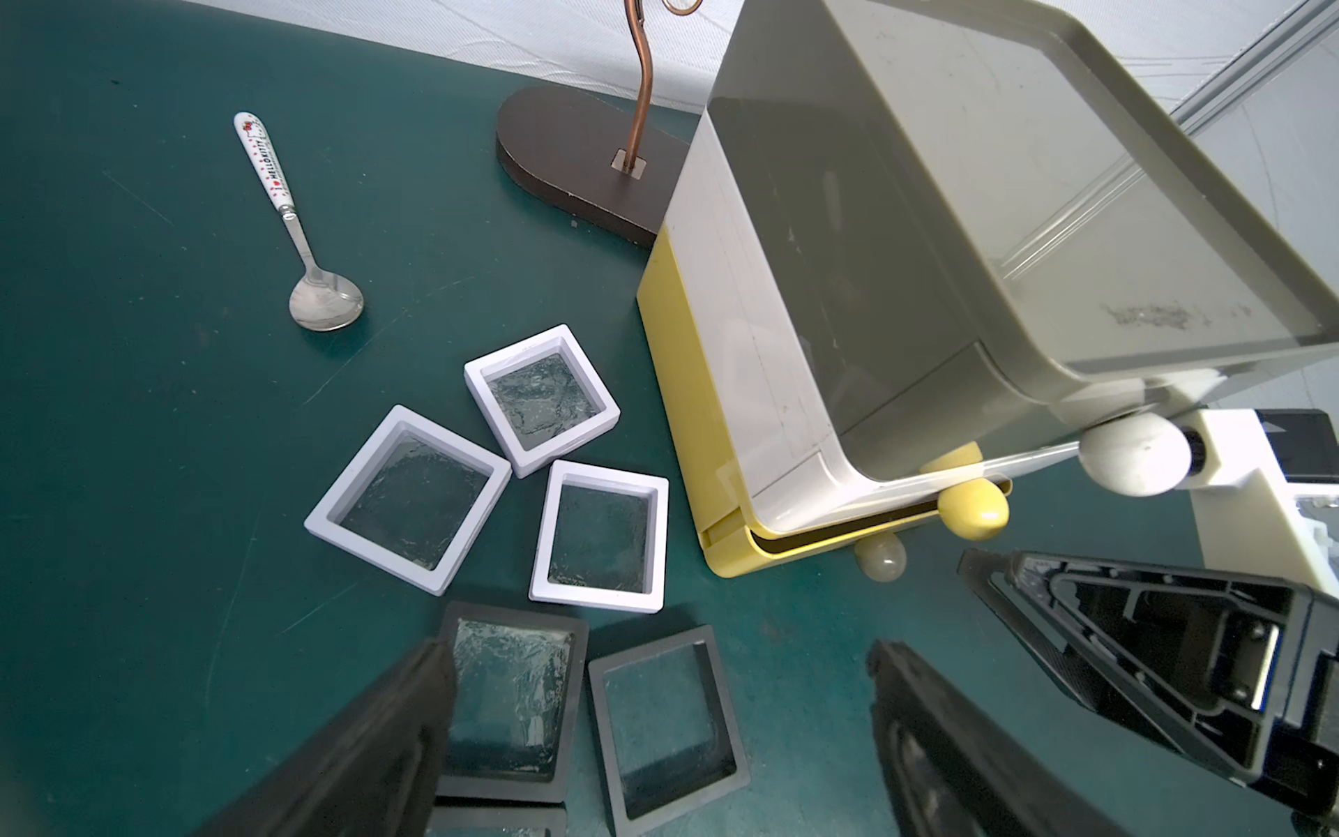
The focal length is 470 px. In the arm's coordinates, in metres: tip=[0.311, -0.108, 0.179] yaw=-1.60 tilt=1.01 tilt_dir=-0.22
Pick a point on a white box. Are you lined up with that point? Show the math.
White box: at (402, 425)
Where the gripper would land if it went straight down: (570, 682)
Gap right in the picture ≈ -0.100 m
Gap up in the picture ≈ 0.113 m
Picture right, in the arm's axes = (cos(yaw), sin(yaw)) = (cos(-1.60), sin(-1.60)) = (-0.029, -1.000)
Picture up, in the arm's axes = (-sin(yaw), cos(yaw)) = (1.000, -0.029)
Move = gap right × picture right + gap up × picture up = -0.100 × (-0.029, -1.000) + 0.113 × (1.000, -0.029) = (0.116, 0.097) m
Goal = tip + move = (0.311, -0.108) + (0.116, 0.097) = (0.427, -0.011) m
Distance to move = √(0.116² + 0.097²) = 0.151 m
Lined up (within 0.02 m)? 0.151 ≥ 0.02, so no
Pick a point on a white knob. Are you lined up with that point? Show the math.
White knob: at (1137, 448)
Where the gripper would land if it went straight down: (570, 682)
Gap right in the picture ≈ 0.167 m
Gap up in the picture ≈ 0.065 m
Picture right, in the arm's axes = (cos(yaw), sin(yaw)) = (cos(-1.60), sin(-1.60)) = (-0.029, -1.000)
Picture up, in the arm's axes = (-sin(yaw), cos(yaw)) = (1.000, -0.029)
Move = gap right × picture right + gap up × picture up = 0.167 × (-0.029, -1.000) + 0.065 × (1.000, -0.029) = (0.060, -0.169) m
Goal = tip + move = (0.311, -0.108) + (0.060, -0.169) = (0.371, -0.277) m
Distance to move = √(0.060² + (-0.169)²) = 0.179 m
Lined up (within 0.02 m)? 0.179 ≥ 0.02, so no
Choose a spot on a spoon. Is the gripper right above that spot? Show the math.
Spoon: at (323, 300)
Where the gripper would land if it went straight down: (570, 682)
Gap right in the picture ≈ -0.157 m
Gap up in the picture ≈ 0.177 m
Picture right, in the arm's axes = (cos(yaw), sin(yaw)) = (cos(-1.60), sin(-1.60)) = (-0.029, -1.000)
Picture up, in the arm's axes = (-sin(yaw), cos(yaw)) = (1.000, -0.029)
Move = gap right × picture right + gap up × picture up = -0.157 × (-0.029, -1.000) + 0.177 × (1.000, -0.029) = (0.182, 0.152) m
Goal = tip + move = (0.311, -0.108) + (0.182, 0.152) = (0.493, 0.044) m
Distance to move = √(0.182² + 0.152²) = 0.237 m
Lined up (within 0.02 m)? 0.237 ≥ 0.02, so no
